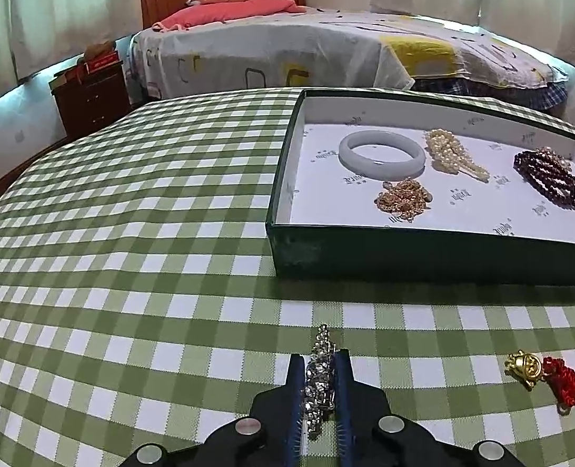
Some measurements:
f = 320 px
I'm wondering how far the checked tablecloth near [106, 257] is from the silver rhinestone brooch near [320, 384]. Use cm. about 15.7 centimeters
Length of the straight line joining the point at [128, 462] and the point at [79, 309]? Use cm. about 12.9 centimeters
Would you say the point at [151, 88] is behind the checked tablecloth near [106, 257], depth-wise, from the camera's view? yes
